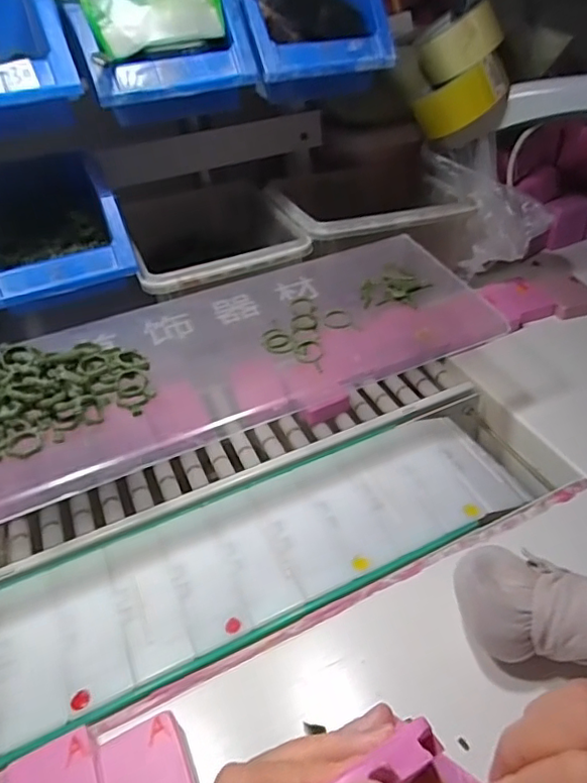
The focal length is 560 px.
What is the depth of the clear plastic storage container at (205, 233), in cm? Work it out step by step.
Endpoints: (138, 281), (309, 236)
Physical size ≈ 18.7 cm
Size in pixels = √((309 − 138)² + (281 − 236)²) = 177 px
Distance = focal length × physical size / size in pixels = 560 × 18.7 / 177 = 59.2 cm
